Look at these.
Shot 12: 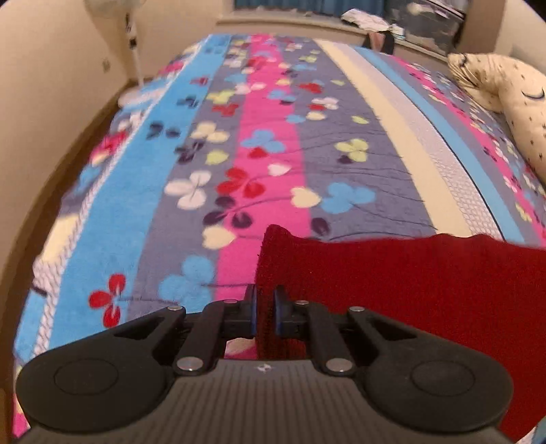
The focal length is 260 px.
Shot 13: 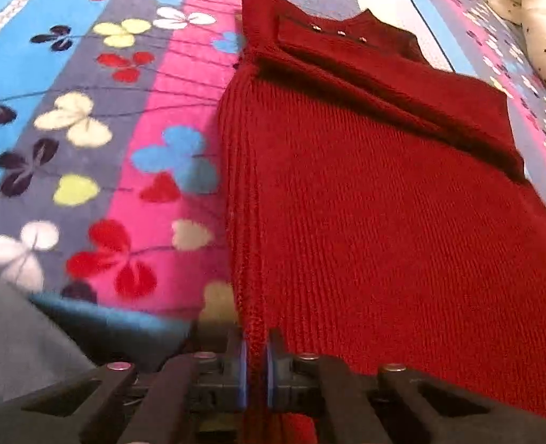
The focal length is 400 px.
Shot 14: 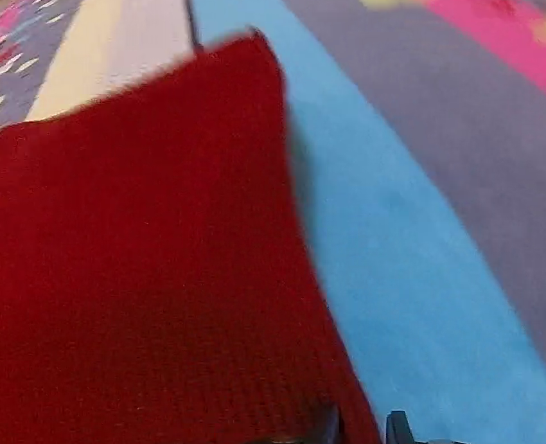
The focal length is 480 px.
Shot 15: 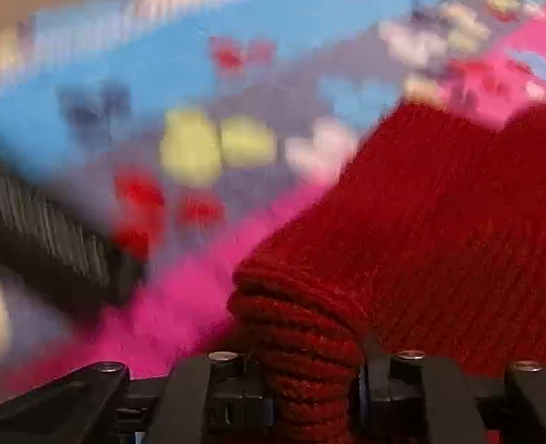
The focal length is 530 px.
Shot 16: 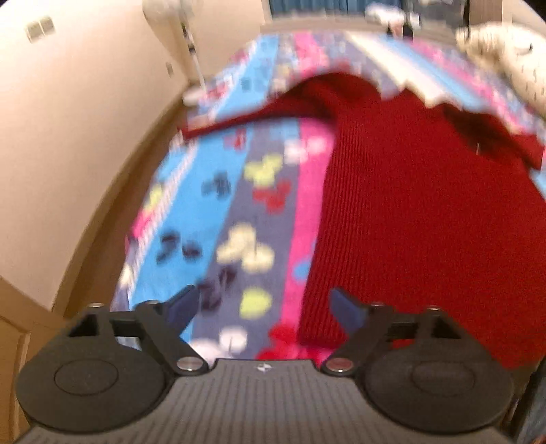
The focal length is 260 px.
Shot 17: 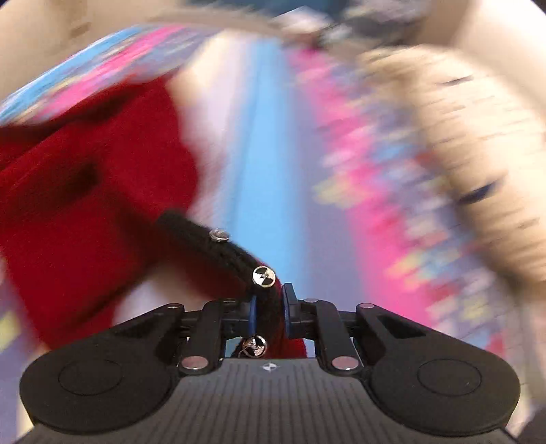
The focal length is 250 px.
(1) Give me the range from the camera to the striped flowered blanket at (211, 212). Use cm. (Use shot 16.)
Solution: 37.2 cm
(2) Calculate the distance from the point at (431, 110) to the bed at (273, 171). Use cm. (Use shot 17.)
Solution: 67.8 cm
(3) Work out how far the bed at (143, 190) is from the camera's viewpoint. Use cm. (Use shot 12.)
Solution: 34.7 cm
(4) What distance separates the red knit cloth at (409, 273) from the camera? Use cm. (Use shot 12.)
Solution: 25.5 cm
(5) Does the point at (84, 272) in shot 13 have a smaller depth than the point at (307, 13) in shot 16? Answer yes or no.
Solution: yes
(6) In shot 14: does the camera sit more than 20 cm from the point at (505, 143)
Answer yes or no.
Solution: yes
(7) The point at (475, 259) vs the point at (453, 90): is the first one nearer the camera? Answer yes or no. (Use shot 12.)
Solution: yes
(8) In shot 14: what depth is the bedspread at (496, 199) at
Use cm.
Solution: 23.2 cm
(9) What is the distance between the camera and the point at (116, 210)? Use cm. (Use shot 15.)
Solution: 26.4 cm
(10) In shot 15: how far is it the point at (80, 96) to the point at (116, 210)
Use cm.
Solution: 11.0 cm
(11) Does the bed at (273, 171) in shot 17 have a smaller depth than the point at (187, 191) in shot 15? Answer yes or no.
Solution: no
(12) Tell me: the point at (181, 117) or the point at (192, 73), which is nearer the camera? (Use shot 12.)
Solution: the point at (181, 117)
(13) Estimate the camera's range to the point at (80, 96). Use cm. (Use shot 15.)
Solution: 32.8 cm
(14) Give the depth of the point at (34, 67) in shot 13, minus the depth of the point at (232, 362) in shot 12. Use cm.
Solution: 27.4 cm
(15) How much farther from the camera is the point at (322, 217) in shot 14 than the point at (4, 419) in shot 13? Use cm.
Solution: 19.2 cm
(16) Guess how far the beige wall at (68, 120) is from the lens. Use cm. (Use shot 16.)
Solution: 86.5 cm
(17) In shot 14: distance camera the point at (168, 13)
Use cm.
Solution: 59.1 cm
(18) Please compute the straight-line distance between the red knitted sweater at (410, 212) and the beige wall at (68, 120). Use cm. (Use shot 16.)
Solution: 137.0 cm
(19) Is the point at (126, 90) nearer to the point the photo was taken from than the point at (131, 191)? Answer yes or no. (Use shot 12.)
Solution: no
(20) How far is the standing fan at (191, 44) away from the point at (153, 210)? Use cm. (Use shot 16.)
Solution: 187.2 cm
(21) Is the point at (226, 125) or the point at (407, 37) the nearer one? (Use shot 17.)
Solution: the point at (226, 125)
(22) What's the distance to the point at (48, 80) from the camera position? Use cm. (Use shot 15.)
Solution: 33.5 cm
